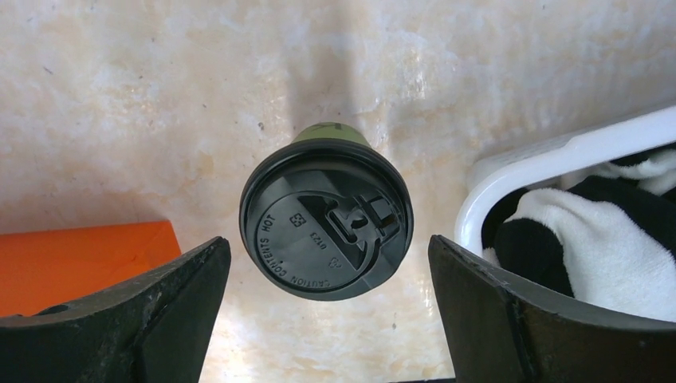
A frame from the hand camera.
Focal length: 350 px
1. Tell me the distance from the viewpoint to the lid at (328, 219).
approximately 163 millimetres
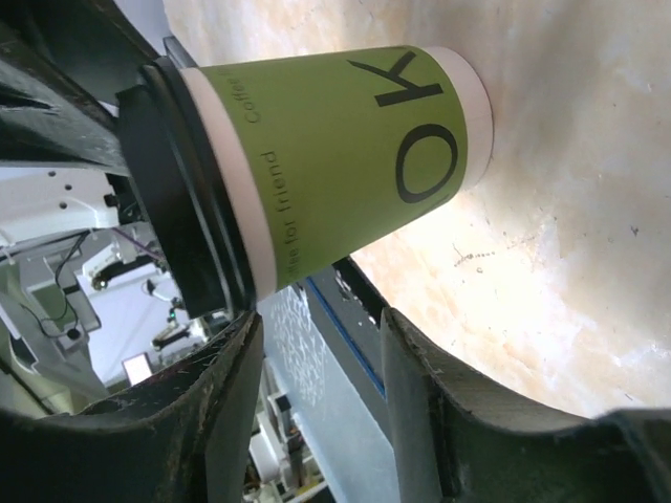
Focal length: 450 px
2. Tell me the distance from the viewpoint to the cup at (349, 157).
approximately 136 millimetres
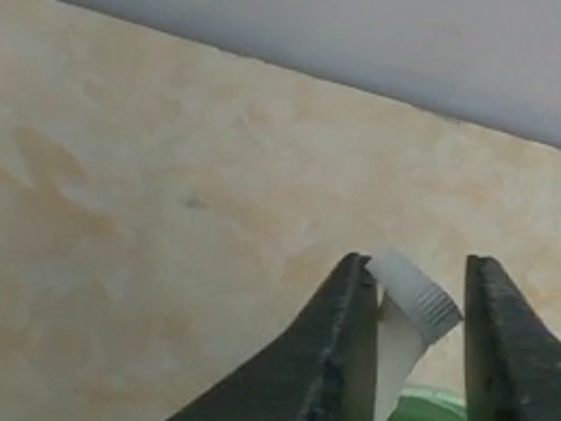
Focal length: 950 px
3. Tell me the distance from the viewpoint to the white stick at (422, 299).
approximately 141 millimetres
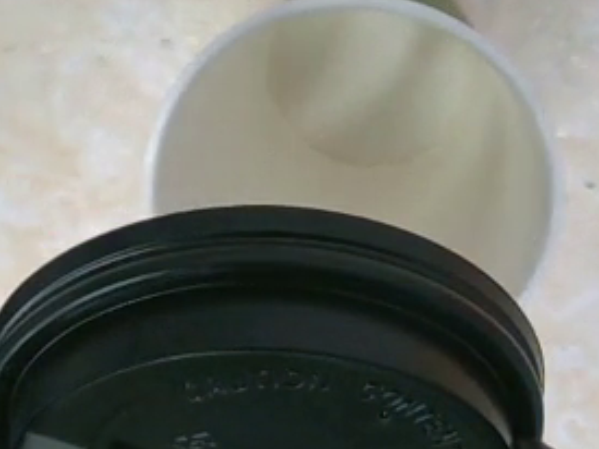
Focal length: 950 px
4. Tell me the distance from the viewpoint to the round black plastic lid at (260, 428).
approximately 125 millimetres
